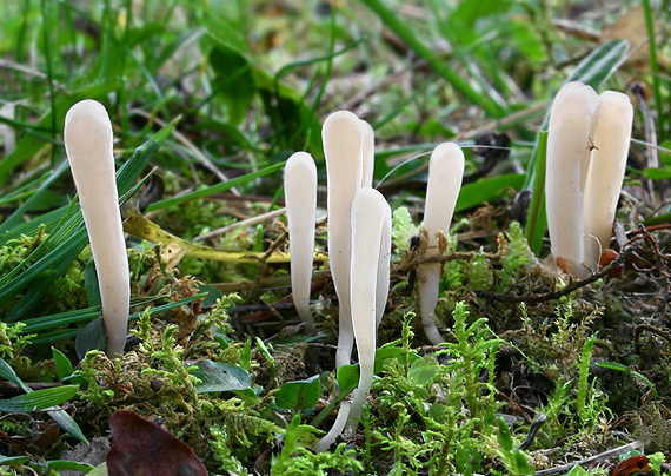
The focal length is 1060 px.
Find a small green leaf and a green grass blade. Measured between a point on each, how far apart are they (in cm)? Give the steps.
Small green leaf: at (487, 190), depth ≈ 26.6 cm
Green grass blade: at (216, 187), depth ≈ 23.5 cm
Gap in the image plane ≈ 6.5 cm
Depth gap = 26.6 − 23.5 = 3.1 cm
Distance = √(gap in the image plane² + depth gap²) = √(6.5² + 3.1²) = 7.2 cm
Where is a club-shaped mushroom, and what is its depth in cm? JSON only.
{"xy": [101, 212], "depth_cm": 18.8}
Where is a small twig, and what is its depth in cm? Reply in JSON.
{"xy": [570, 285], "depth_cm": 21.5}
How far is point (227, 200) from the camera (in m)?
0.28
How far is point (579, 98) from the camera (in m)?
0.20
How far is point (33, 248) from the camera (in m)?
0.22
